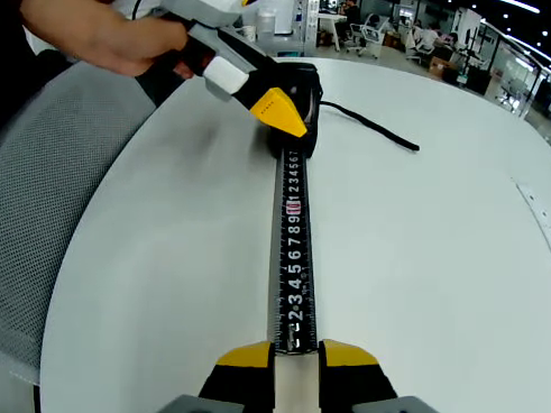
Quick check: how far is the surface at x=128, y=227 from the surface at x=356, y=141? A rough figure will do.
10 inches

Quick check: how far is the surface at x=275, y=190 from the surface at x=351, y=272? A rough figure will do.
4 inches

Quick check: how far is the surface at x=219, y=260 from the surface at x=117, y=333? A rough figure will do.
4 inches

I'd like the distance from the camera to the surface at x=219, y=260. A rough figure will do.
6 inches

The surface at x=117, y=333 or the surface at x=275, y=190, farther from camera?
the surface at x=275, y=190

